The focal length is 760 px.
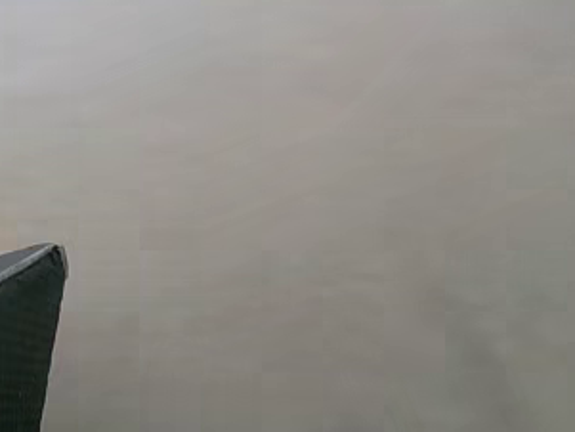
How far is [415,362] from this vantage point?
0.177 m

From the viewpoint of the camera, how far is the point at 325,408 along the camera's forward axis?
0.167 metres

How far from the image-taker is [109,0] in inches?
11.13

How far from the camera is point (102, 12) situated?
0.278m

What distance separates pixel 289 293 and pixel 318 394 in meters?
0.030

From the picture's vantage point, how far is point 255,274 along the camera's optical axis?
19.4cm

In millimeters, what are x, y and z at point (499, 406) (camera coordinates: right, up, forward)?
(47, -42, 168)

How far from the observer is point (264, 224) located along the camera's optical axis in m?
0.206

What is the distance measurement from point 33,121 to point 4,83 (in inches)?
0.96

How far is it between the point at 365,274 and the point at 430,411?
0.136ft

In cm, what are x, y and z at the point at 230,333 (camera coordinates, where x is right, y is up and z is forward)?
(-1.4, -2.8, 18.0)

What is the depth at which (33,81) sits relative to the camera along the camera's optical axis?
25.1 centimetres

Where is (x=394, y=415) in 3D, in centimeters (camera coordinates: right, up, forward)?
(2.3, -4.4, 16.6)

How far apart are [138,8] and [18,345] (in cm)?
21.9

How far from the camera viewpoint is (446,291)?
191 mm

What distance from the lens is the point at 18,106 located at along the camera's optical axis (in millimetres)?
242
